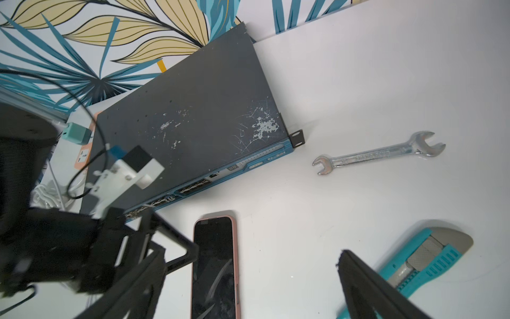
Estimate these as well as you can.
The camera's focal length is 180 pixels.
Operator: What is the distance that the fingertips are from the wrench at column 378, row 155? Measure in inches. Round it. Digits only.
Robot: 9
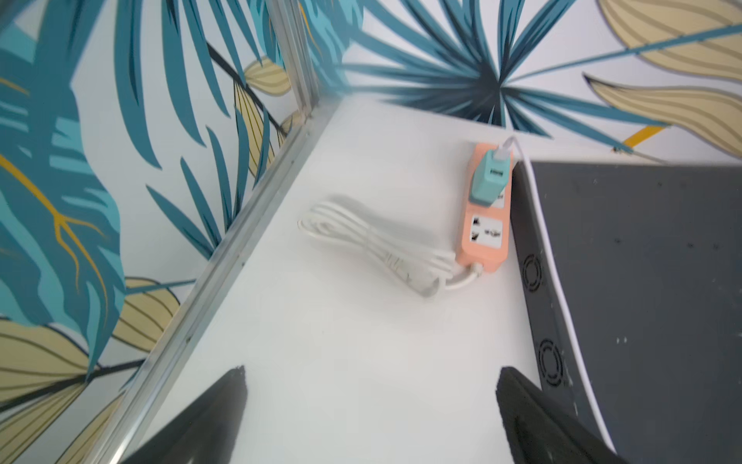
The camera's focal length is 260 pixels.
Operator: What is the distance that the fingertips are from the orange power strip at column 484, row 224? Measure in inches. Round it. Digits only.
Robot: 9
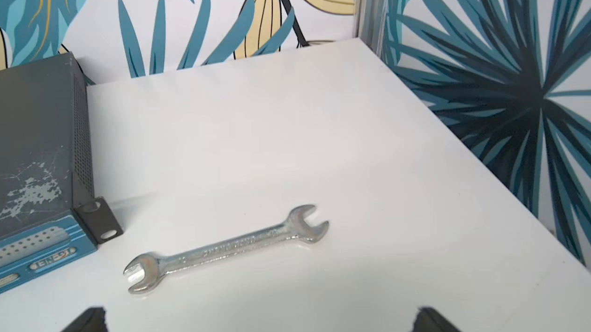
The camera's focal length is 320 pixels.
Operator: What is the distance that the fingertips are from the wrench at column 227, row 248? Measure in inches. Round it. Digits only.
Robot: 6
